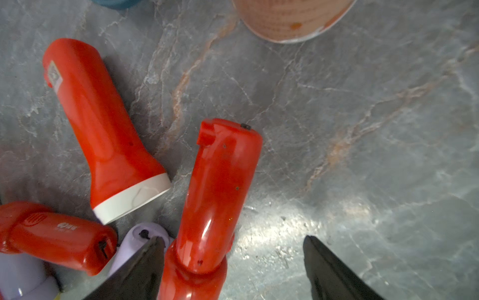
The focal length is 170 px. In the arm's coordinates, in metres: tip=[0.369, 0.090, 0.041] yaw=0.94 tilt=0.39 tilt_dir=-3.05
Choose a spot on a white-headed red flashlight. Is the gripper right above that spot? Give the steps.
White-headed red flashlight: pixel (104, 135)
Where the gripper would land: (247, 213)
Error right in the picture ≈ -0.090 m
Error up in the picture ≈ 0.055 m
Picture right, in the arm's axes = (cos(yaw), sin(yaw)) = (cos(0.94), sin(0.94)) = (0.590, 0.808)
Picture up, in the arm's axes = (-sin(yaw), cos(yaw)) = (-0.808, 0.590)
Move = error right · picture right + error up · picture up = -0.090 · (0.590, 0.808) + 0.055 · (-0.808, 0.590) = (-0.098, -0.040) m
New position = tip + move = (0.369, 0.090) + (-0.098, -0.040) = (0.271, 0.050) m
Length of the move = √((-0.098)² + (-0.040)²) = 0.106 m
Lined up (within 0.02 m)? 0.106 ≥ 0.02, so no
